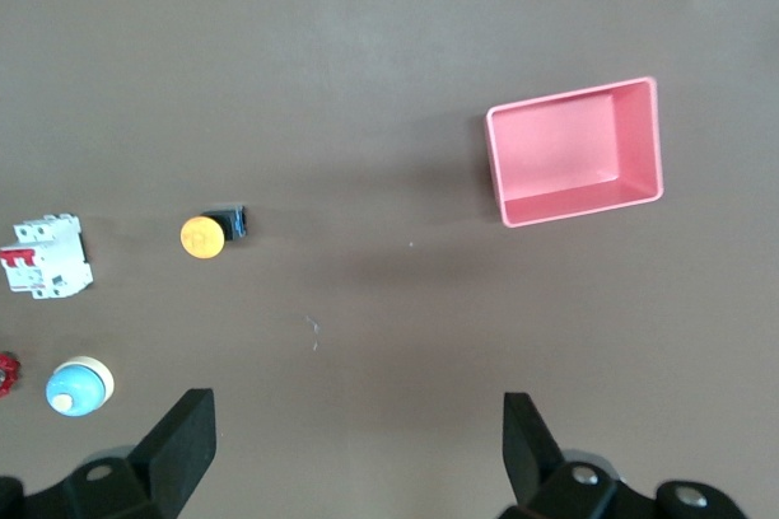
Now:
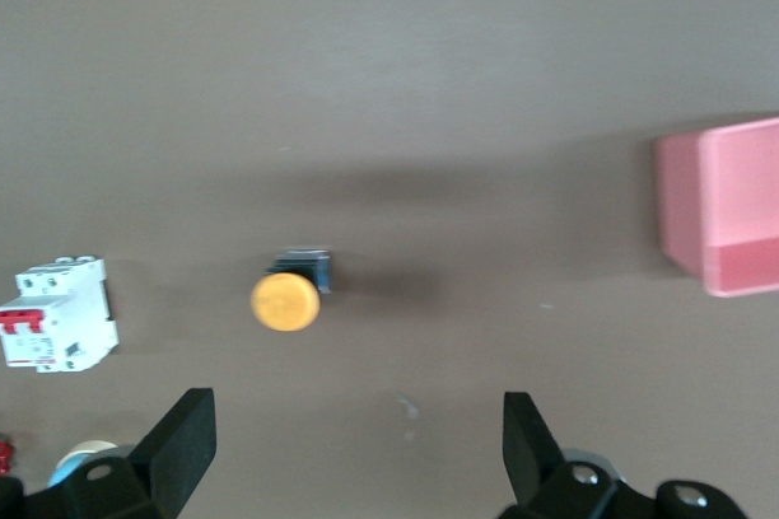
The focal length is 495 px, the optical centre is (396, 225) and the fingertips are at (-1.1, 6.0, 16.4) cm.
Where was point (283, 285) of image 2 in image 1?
[201, 225]
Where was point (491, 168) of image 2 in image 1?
[360, 141]
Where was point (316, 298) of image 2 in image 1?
[223, 234]
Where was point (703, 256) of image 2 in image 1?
[499, 199]
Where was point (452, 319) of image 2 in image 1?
[339, 255]
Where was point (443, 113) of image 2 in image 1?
[321, 101]
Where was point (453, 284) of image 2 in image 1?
[338, 228]
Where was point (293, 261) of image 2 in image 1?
[215, 212]
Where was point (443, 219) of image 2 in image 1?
[326, 180]
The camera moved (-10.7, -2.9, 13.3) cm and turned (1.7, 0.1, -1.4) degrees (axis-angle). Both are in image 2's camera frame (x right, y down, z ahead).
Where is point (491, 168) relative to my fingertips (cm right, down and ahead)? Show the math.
Same point in image 1: (360, 141)
Lens distortion: small
With the camera's turn undone = (360, 141) rotated by (-1.7, -0.1, 1.4) degrees = (361, 155)
Parallax in x = 361 − 491 = -130 px
Pixels from centre = 361 − 396 = -35 px
Depth = (focal length × move right − pixels from centre × move ahead) / parallax = (495 × (-10.7) − (-35) × 13.3) / (-130) = (-5296.5 − (-465.5)) / (-130) = -4831 / (-130) = 37.2 cm
Right of the camera = (x − centre x) × depth / focal length = (491 − 396) × 37.2 / 495 = 7.1 cm
Down from the camera = (y − centre y) × depth / focal length = (168 − 225) × 37.2 / 495 = -4.3 cm
From the fingertips = (right, down, depth) − fingertips = (7.1, -4.3, 37.2) − (-1.1, 6.0, 16.4) = (8.2, -10.3, 20.8) cm
Between the fingers? no
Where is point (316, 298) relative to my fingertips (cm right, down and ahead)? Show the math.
Same point in image 1: (223, 234)
Lens distortion: small
With the camera's turn undone = (223, 234) rotated by (-1.7, -0.1, 1.4) degrees = (222, 244)
Parallax in x = 222 − 316 = -94 px
Pixels from centre = 222 − 396 = -174 px
Depth = (focal length × move right − pixels from centre × move ahead) / parallax = (495 × (-10.7) − (-174) × 13.3) / (-94) = (-5296.5 − (-2314.2)) / (-94) = -2982.3 / (-94) = 31.7 cm
Right of the camera = (x − centre x) × depth / focal length = (316 − 396) × 31.7 / 495 = -5.1 cm
Down from the camera = (y − centre y) × depth / focal length = (298 − 225) × 31.7 / 495 = 4.7 cm
From the fingertips = (right, down, depth) − fingertips = (-5.1, 4.7, 31.7) − (-1.1, 6.0, 16.4) = (-4.0, -1.3, 15.3) cm
Between the fingers? no
